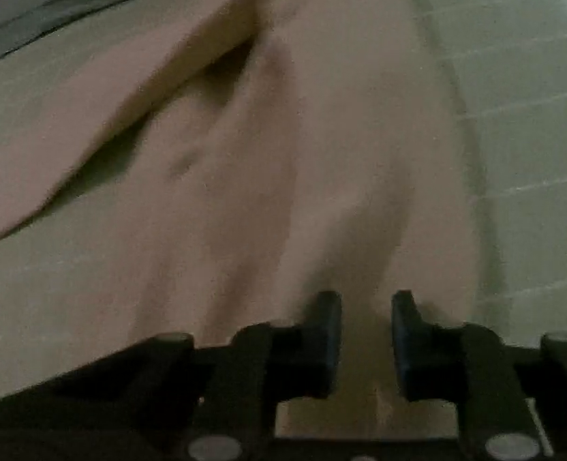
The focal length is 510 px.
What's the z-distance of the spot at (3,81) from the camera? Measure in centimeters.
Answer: about 45.2 cm
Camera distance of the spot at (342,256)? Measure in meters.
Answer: about 0.166 m
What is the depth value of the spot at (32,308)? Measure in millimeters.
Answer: about 256 mm
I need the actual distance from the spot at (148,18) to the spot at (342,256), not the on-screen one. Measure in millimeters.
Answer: about 321 mm
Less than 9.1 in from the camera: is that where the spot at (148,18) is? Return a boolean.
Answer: false
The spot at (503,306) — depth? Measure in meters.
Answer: about 0.160 m
